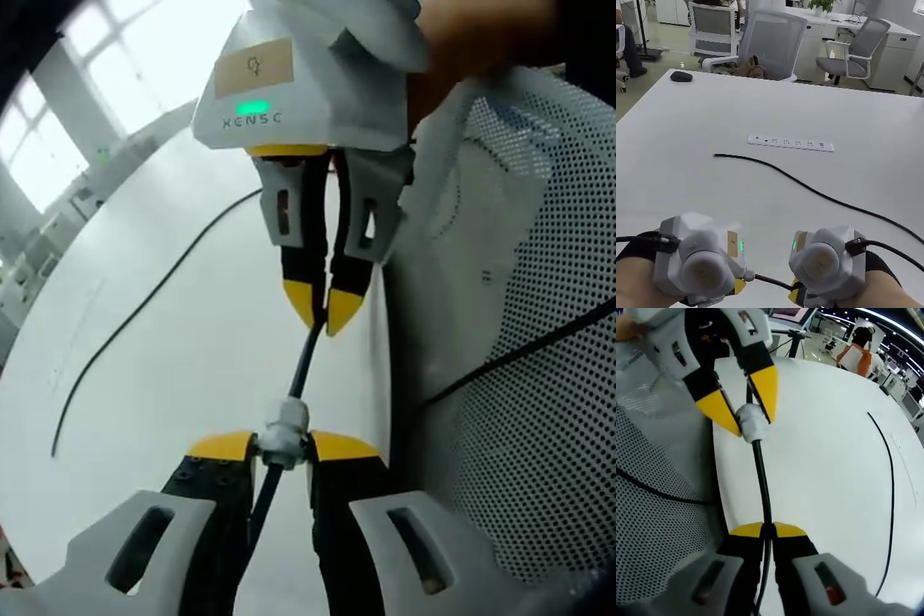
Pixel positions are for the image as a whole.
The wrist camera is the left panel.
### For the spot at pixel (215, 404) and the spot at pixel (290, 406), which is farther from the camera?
Of the spot at pixel (215, 404) and the spot at pixel (290, 406), the one sitting further away is the spot at pixel (215, 404).

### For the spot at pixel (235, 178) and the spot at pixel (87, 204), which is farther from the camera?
Of the spot at pixel (235, 178) and the spot at pixel (87, 204), the one sitting further away is the spot at pixel (87, 204).

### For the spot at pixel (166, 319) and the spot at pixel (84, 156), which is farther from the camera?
Of the spot at pixel (166, 319) and the spot at pixel (84, 156), the one sitting further away is the spot at pixel (84, 156).

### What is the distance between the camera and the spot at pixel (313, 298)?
From where the picture was taken, the spot at pixel (313, 298) is about 17.2 centimetres away.

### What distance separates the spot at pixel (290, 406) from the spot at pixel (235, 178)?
Between the spot at pixel (290, 406) and the spot at pixel (235, 178), the distance is 57.8 centimetres.

